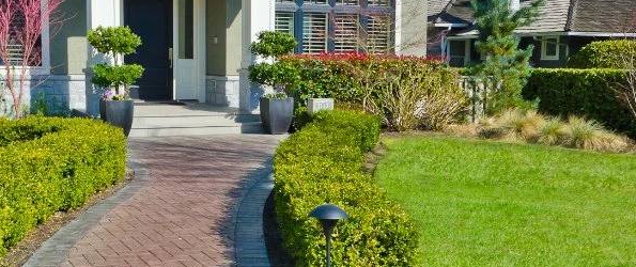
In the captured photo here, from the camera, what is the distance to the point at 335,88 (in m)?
15.3

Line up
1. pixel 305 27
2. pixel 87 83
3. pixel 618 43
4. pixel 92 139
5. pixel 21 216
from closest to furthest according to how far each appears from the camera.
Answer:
pixel 21 216
pixel 92 139
pixel 87 83
pixel 305 27
pixel 618 43

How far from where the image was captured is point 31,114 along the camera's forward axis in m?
15.2

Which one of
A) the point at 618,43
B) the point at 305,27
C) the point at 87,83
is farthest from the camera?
the point at 618,43

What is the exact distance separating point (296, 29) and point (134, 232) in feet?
35.8

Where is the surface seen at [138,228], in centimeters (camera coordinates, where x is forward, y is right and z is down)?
(770, -171, 90)

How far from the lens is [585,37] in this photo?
2690 centimetres

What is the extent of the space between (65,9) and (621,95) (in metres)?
10.7

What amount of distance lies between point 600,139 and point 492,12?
3974mm

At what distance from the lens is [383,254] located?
5743 mm

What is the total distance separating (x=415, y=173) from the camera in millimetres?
10988

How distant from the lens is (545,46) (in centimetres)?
2816

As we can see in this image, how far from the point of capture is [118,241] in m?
7.19

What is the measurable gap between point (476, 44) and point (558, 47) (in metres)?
11.6

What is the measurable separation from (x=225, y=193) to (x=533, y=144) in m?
6.76

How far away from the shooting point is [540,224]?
27.0 ft

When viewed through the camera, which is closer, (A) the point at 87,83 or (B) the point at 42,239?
(B) the point at 42,239

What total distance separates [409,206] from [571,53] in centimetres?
1986

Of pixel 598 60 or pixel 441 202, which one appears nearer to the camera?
pixel 441 202

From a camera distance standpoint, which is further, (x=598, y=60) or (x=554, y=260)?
(x=598, y=60)

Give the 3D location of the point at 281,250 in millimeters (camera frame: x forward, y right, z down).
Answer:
(7105, -319, 1024)

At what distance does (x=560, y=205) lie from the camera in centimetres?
937

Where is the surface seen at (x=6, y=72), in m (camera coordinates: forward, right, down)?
(14.72, -5.73, -1.13)
